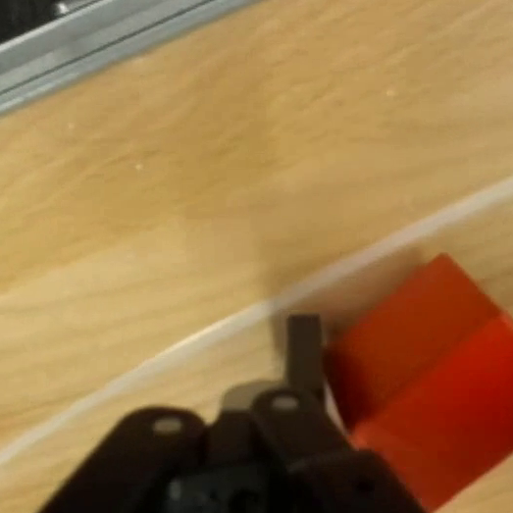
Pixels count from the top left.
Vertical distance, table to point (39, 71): 0.0 centimetres
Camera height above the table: 14.9 centimetres
